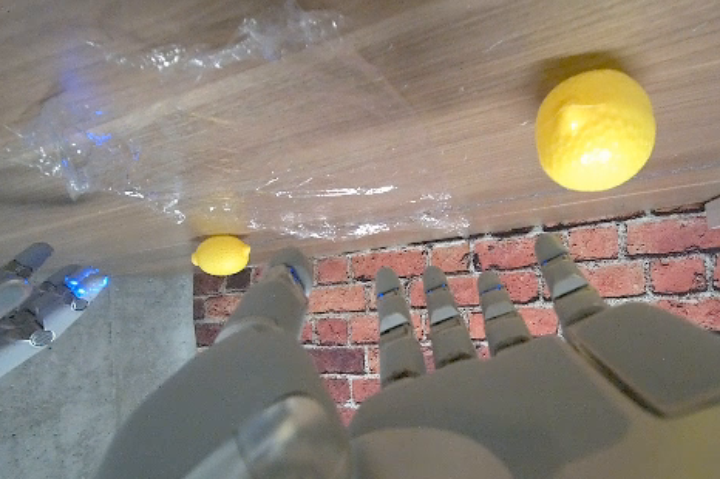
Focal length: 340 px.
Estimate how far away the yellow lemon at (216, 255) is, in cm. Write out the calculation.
Physical size ≈ 8.1 cm
Edges: (192, 255), (247, 255)
Size in the image = 247 - 192 = 55 px
Depth = focal length · physical size / size in the image = 340 · 8.1 / 55 = 50.1 cm
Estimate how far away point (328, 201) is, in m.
0.40
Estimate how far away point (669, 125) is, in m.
0.28
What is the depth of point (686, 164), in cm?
37.8
